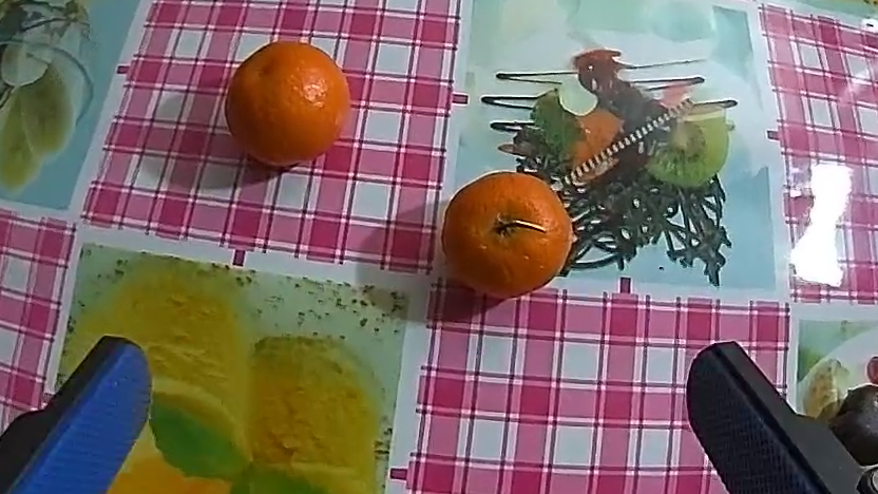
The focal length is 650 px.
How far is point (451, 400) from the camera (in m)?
0.185
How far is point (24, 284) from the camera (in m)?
0.198
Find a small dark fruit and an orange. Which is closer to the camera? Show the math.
Small dark fruit: at (867, 425), depth ≈ 15.7 cm
Orange: at (287, 92), depth ≈ 19.1 cm
Depths: 15.7 < 19.1
Closer: small dark fruit
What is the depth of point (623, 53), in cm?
23.0
